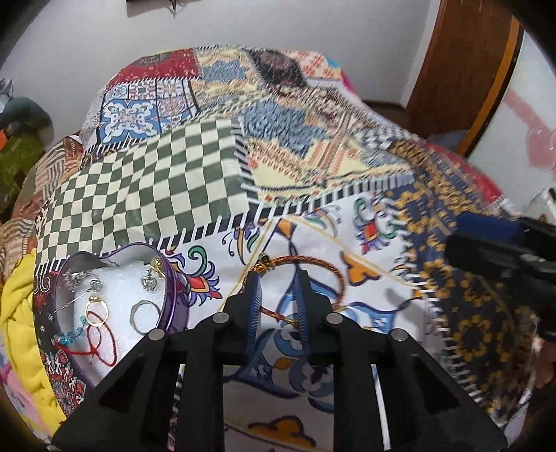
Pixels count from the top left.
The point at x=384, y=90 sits 157cm from the camera.
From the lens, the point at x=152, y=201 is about 15cm away.
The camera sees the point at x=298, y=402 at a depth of 9cm.
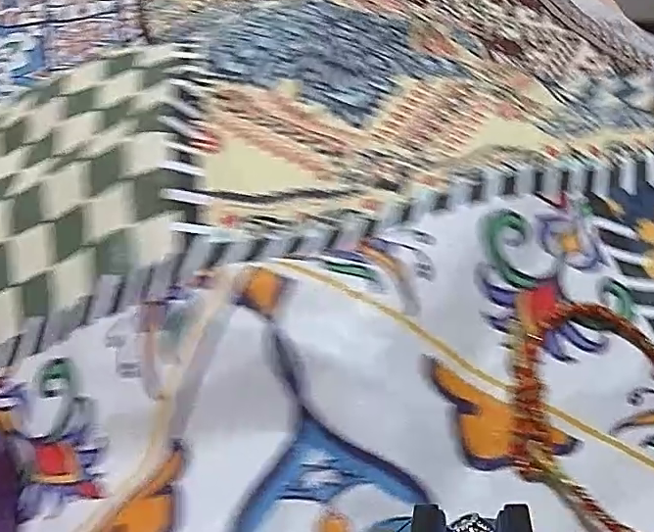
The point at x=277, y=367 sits 14cm from the camera.
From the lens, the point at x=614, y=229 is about 16cm away.
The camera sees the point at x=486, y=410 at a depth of 14cm.
